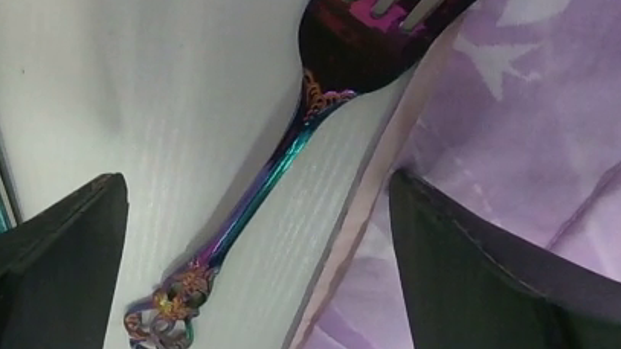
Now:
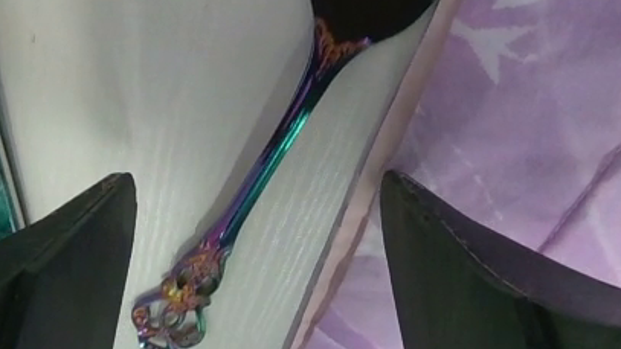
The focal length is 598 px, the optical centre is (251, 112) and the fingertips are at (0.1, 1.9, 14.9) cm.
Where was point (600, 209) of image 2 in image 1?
[599, 223]
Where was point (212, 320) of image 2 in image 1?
[200, 329]
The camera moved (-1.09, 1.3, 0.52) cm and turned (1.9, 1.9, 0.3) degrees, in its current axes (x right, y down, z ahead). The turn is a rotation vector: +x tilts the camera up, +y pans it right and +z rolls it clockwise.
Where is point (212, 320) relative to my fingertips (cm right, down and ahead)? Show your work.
In image 1: (200, 329)
Lens distortion: small
Corrected for the turn = (200, 329) rotated by (-1.9, -1.9, -0.3) degrees = (180, 353)
Disparity in y = 353 − 320 = 33 px
Pixels from centre = 353 − 112 = 241 px
Depth = (focal length × move down − pixels from centre × move ahead) ÷ disparity = (598 × 1.3 − 241 × 0.52) ÷ 33 = (777.4 − 125.32) ÷ 33 = 652.08 ÷ 33 = 19.8 cm
Right of the camera = (x − centre x) × depth ÷ focal length = (212 − 251) × 19.8 ÷ 598 = -1.3 cm
Down from the camera = (y − centre y) × depth ÷ focal length = (320 − 112) × 19.8 ÷ 598 = 6.9 cm
Offset = (right, down, depth) − fingertips = (-1.3, 6.9, 19.8) − (0.1, 1.9, 14.9) = (-1.4, 5.0, 4.9) cm
Between the fingers? no
